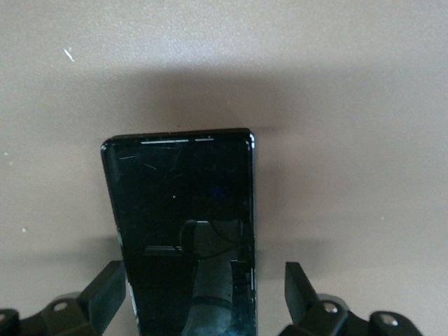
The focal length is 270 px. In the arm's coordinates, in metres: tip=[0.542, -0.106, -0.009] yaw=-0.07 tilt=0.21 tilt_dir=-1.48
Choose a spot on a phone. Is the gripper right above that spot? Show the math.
Phone: at (180, 231)
Spot straight below the gripper: (208, 267)
Offset right in the picture ≈ -0.013 m
Offset up in the picture ≈ 0.036 m
Picture right, in the arm's axes = (cos(yaw), sin(yaw)) = (cos(-0.07), sin(-0.07)) = (0.998, -0.070)
Picture up, in the arm's axes = (-sin(yaw), cos(yaw)) = (0.070, 0.998)
Move = offset right × picture right + offset up × picture up = -0.013 × (0.998, -0.070) + 0.036 × (0.070, 0.998) = (-0.010, 0.037) m
Target = tip + move = (0.542, -0.106) + (-0.010, 0.037) = (0.532, -0.069) m
Distance to move = √((-0.010)² + 0.037²) = 0.038 m
Lined up (within 0.02 m)? 0.038 ≥ 0.02, so no
